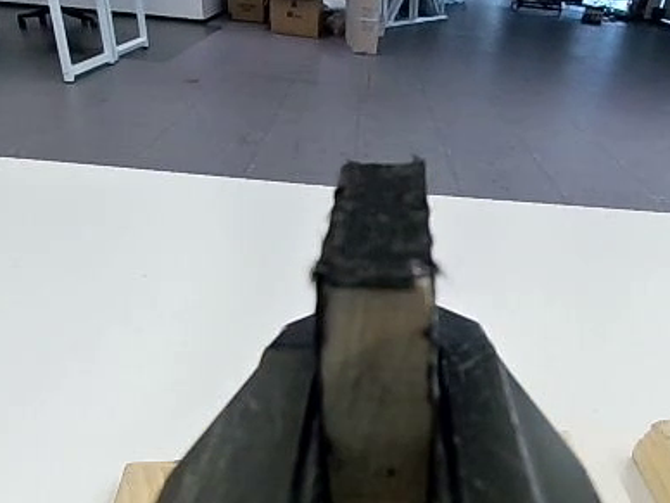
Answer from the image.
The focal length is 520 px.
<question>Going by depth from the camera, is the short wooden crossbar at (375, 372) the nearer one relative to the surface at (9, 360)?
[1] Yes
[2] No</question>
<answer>[1]</answer>
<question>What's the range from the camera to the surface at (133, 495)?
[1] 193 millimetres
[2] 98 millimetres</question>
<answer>[1]</answer>
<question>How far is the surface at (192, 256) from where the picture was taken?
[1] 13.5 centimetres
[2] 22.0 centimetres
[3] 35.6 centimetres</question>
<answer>[3]</answer>
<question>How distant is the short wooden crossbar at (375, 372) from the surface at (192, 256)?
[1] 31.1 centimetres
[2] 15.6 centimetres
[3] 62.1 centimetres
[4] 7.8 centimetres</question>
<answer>[1]</answer>
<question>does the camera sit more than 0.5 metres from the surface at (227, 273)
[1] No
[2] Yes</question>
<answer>[1]</answer>
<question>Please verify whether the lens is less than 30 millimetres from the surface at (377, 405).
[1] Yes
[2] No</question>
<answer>[2]</answer>
